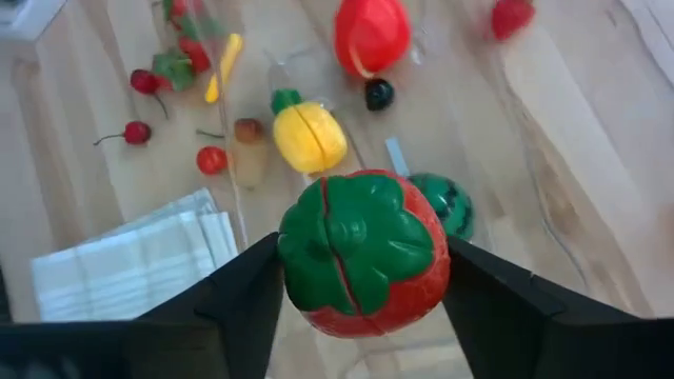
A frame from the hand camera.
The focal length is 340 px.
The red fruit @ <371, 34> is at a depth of 9 inches.
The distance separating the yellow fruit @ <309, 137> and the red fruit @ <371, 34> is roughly 3 inches.
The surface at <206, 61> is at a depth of 12 inches.
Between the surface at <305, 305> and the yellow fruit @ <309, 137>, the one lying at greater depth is the yellow fruit @ <309, 137>.
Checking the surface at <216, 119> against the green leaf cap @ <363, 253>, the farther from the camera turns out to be the surface at <216, 119>.
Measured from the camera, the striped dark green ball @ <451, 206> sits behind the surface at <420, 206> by 6 inches.
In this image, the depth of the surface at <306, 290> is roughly 3 inches.
